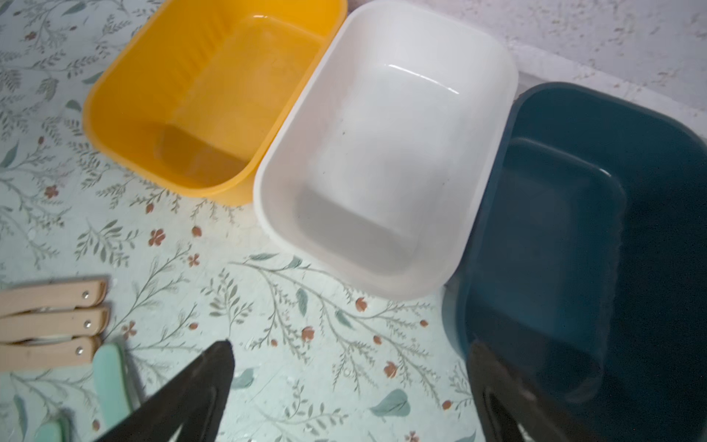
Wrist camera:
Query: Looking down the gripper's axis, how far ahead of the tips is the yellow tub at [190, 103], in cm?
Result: approximately 24.6 cm
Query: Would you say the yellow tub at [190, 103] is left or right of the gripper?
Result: left
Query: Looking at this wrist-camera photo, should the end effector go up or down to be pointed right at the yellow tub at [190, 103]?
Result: up
